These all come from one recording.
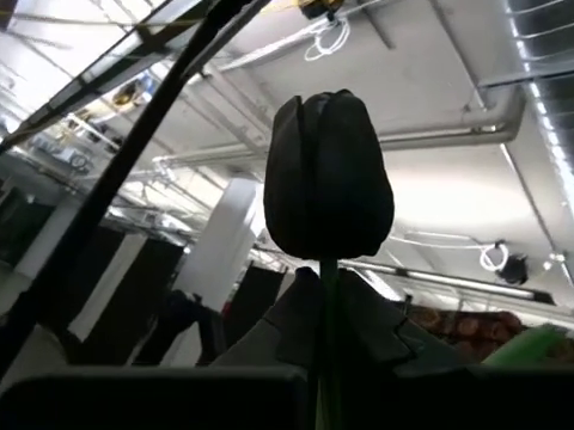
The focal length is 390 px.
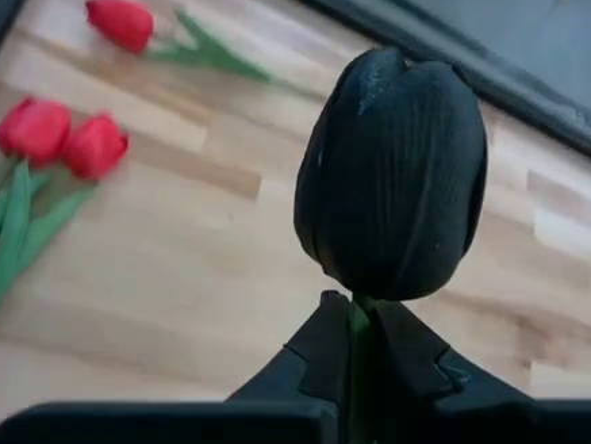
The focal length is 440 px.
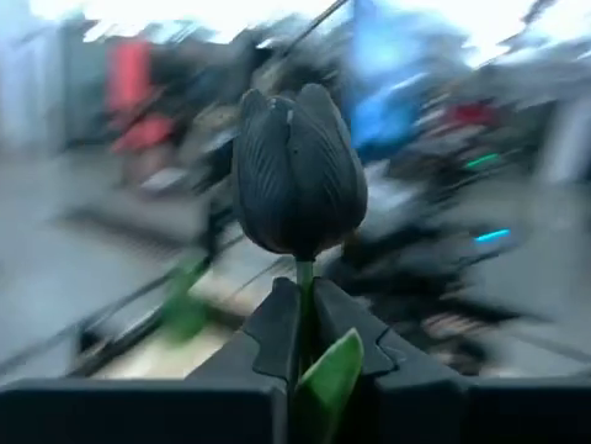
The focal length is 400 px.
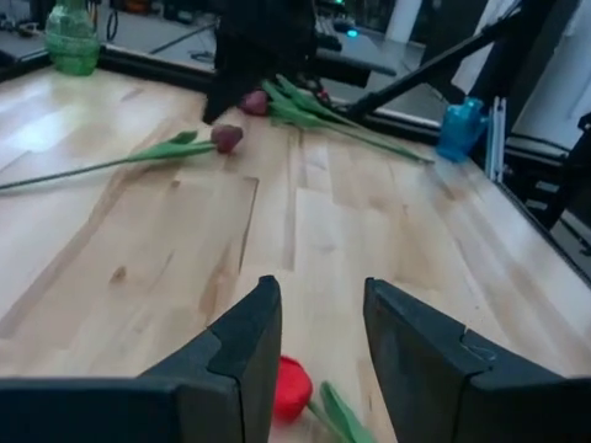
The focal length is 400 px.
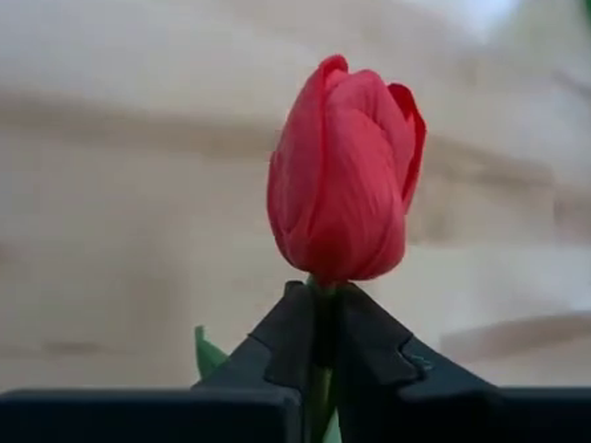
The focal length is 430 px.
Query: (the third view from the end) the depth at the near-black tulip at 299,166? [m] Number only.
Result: 0.10
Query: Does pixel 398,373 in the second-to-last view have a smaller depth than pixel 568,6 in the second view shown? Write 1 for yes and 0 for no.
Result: 1
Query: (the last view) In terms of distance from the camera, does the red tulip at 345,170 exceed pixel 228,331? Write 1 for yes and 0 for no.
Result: 0
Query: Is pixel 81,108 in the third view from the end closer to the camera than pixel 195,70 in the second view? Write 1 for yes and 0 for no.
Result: 0
